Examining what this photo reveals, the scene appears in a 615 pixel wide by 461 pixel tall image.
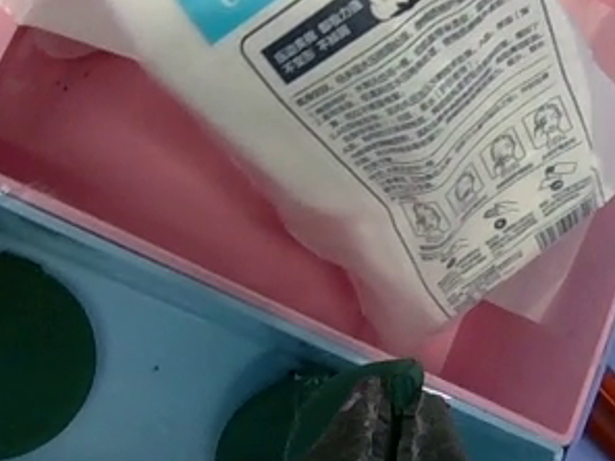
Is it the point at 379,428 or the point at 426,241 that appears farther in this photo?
the point at 426,241

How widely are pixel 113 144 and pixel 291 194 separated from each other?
2.82 inches

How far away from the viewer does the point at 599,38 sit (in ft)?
0.853

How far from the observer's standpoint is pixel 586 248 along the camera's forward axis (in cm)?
23.7

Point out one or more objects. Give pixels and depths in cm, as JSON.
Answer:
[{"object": "dark green disc", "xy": [264, 432], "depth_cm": 23.6}]

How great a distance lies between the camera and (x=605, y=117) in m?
0.209

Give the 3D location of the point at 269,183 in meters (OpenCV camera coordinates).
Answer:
(-0.008, -0.010, 0.182)

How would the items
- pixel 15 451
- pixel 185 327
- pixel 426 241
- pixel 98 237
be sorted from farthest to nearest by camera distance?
pixel 185 327 → pixel 15 451 → pixel 426 241 → pixel 98 237

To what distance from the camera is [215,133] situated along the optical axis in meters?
0.170

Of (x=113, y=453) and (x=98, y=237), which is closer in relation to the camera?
(x=98, y=237)

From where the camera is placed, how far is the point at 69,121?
0.229m

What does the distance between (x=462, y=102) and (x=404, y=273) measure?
0.049 metres

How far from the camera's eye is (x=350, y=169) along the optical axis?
17.7cm

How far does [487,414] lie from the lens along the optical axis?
0.201m

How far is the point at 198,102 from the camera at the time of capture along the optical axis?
0.160 m

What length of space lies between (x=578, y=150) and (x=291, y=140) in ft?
0.232

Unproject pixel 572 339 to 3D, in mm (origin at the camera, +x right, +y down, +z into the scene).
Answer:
(76, 31, 226)

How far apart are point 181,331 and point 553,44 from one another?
0.131 m
